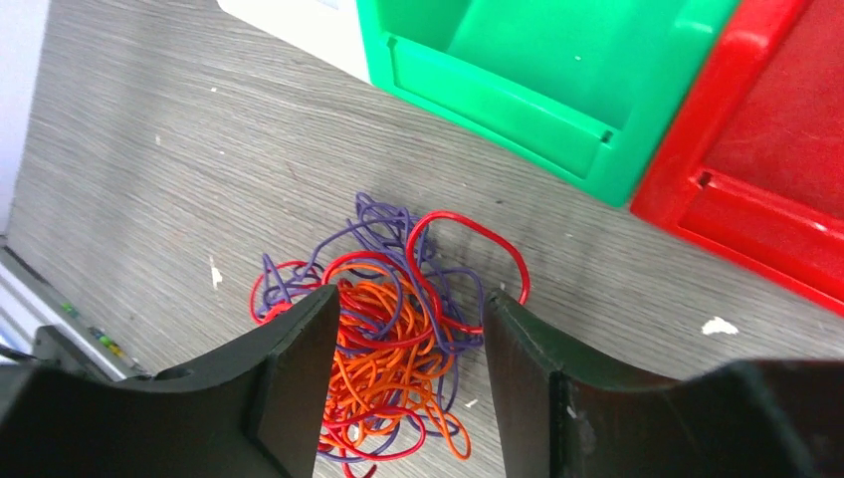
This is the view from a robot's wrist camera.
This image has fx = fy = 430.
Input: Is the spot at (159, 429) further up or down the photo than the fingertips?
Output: In the photo, the spot at (159, 429) appears further down.
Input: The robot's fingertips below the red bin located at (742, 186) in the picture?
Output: Yes.
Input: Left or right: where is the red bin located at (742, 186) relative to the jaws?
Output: For the red bin located at (742, 186), it's right.
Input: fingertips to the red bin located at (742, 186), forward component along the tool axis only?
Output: About 0.5 centimeters along the axis.
